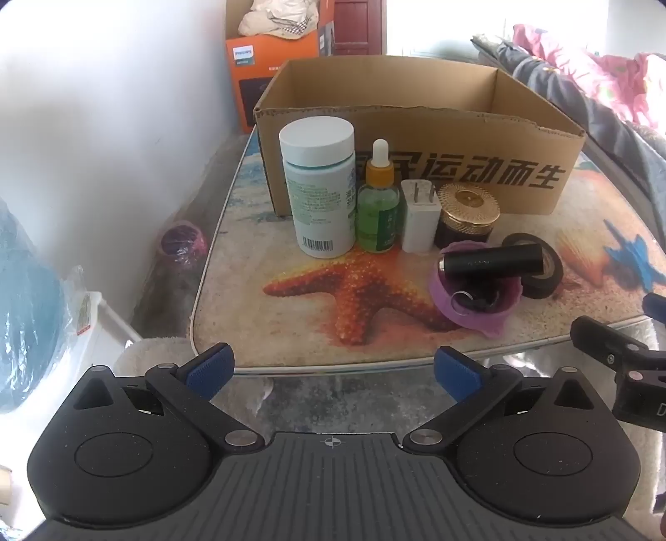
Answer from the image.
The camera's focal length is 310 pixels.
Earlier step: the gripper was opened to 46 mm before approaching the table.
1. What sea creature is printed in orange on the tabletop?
A starfish
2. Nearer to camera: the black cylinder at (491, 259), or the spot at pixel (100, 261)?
the black cylinder at (491, 259)
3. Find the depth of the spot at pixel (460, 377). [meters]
0.102 m
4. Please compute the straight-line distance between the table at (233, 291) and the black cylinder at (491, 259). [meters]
0.195 m
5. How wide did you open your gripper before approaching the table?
46 mm
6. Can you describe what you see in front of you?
My gripper is facing a beach-patterned table holding a cardboard box, a white bottle, a green dropper bottle, a white plug adapter and a few other small items, with bedding in the background.
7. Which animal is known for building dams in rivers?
The beaver
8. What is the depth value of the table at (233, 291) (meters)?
0.241 m
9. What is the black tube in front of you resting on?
A small purple dish
